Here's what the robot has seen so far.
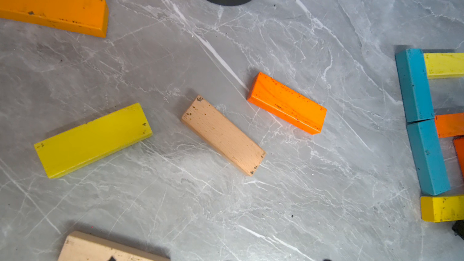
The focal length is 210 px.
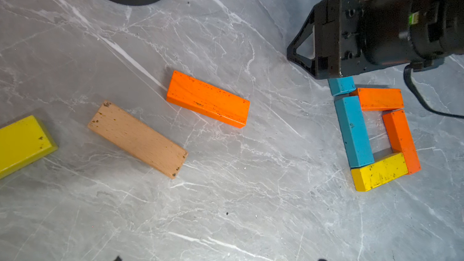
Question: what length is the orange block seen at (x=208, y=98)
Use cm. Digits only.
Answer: 8.7

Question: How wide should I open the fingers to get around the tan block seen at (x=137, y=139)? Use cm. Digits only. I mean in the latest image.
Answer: 3.0

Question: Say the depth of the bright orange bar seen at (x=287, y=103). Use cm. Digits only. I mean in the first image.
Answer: 22.5

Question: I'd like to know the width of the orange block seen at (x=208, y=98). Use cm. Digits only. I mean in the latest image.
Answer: 3.1

